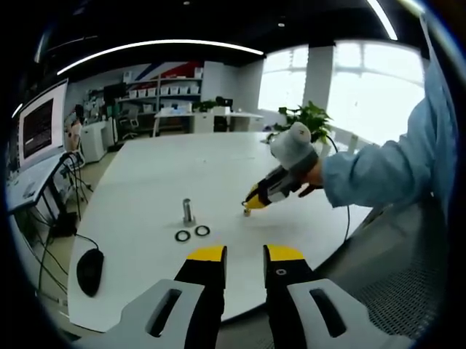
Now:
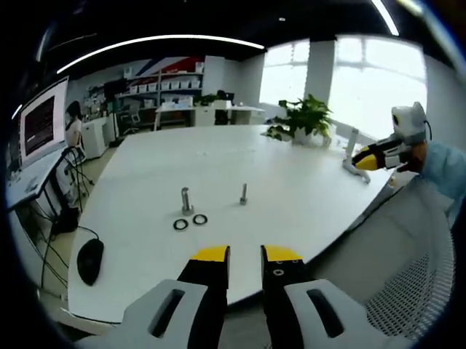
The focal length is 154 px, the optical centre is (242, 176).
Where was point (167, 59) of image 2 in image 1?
[166, 64]
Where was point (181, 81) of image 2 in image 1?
[180, 87]
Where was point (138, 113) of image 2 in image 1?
[137, 118]
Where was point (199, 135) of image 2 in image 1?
[198, 142]
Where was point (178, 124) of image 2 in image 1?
[177, 130]
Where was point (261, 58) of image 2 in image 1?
[260, 64]
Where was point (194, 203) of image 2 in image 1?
[195, 213]
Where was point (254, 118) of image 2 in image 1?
[253, 125]
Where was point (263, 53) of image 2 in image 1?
[262, 59]
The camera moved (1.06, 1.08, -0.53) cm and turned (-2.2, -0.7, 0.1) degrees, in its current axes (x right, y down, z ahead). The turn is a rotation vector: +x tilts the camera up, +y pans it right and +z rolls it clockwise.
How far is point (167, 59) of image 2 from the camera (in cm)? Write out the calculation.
In image 1: (166, 64)
Lens distortion: too large to triangulate
Depth by eye ≈ 376.4 cm
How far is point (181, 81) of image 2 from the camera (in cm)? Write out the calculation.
In image 1: (180, 87)
Lens distortion: too large to triangulate
Depth by eye ≈ 429.9 cm
